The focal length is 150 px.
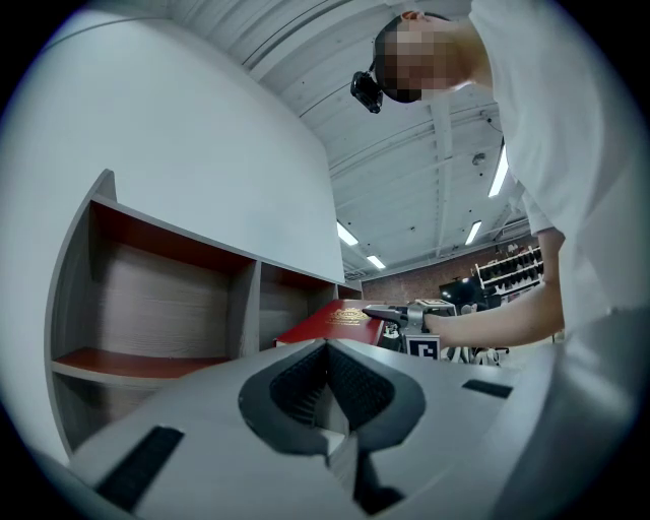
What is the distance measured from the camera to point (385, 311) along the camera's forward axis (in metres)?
0.293

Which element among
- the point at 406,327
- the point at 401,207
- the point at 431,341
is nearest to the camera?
the point at 431,341

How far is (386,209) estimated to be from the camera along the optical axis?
8.598 ft

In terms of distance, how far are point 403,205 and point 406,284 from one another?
9.169ft

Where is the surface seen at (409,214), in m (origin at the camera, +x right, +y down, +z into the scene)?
(1.726, -0.928, 2.750)

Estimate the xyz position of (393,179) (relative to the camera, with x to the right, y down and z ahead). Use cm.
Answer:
(105.0, -122.6, 201.1)

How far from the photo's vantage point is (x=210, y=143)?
0.382 m

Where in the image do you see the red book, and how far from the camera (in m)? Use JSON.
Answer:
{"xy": [340, 321], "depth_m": 0.325}

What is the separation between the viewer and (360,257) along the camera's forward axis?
4377 millimetres

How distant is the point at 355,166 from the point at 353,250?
240.0cm

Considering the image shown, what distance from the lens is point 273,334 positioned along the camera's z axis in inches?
16.34

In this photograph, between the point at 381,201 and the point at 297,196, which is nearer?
the point at 297,196

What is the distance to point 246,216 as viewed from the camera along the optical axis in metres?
0.459

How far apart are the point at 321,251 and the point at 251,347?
60.5 centimetres

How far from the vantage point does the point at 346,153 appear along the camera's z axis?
64.70 inches

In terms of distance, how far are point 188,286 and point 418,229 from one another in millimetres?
3913

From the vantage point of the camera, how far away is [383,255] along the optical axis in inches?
168.35

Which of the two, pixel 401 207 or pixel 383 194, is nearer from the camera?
pixel 383 194
